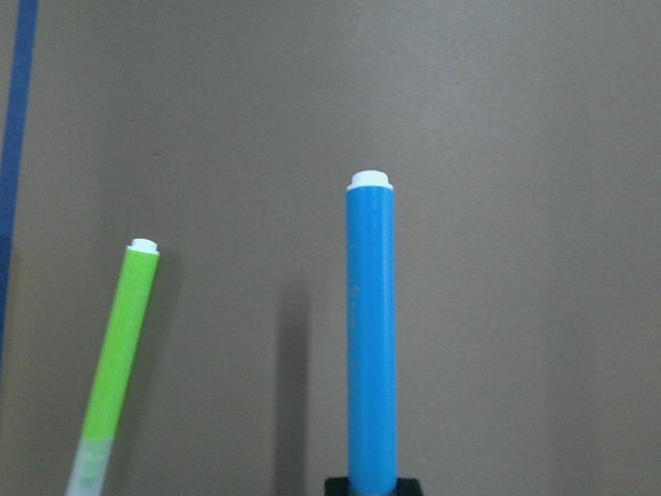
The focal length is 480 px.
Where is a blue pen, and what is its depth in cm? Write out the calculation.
Location: (370, 193)
Edges: (348, 333), (394, 333)
Span in pixels = 394 − 348 = 46 px
True span ≈ 1.4 cm
Depth = focal length × true span ÷ span in pixels = 480 × 1.4 ÷ 46 = 14.6 cm
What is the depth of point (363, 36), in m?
0.25
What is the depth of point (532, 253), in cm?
24.1
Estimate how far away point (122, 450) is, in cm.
22.8
